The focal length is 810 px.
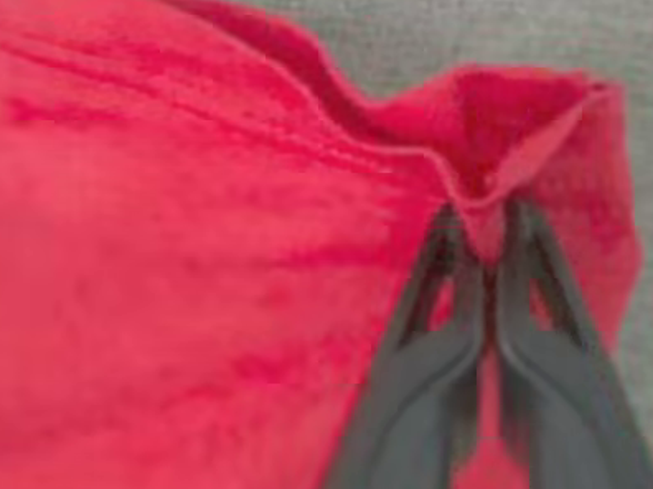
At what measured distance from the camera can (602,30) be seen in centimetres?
16.1

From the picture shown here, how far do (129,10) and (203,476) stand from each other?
0.103m

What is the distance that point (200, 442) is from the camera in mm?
181

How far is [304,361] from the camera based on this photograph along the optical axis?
0.178 meters

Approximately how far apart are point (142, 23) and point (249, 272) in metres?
0.061

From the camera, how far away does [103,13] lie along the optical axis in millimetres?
190

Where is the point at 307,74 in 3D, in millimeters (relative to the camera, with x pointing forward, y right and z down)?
(174, -4, -37)

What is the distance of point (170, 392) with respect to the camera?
0.601ft

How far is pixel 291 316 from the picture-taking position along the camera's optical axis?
17.9 cm

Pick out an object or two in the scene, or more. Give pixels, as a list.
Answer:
- hem (559, 104)

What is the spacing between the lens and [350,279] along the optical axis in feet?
0.580

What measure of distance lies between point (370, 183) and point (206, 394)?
0.057 metres

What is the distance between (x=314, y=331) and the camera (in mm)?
178

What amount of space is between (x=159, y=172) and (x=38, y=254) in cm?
3.2

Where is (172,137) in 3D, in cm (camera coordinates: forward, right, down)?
(18.7, -3.4, -2.4)
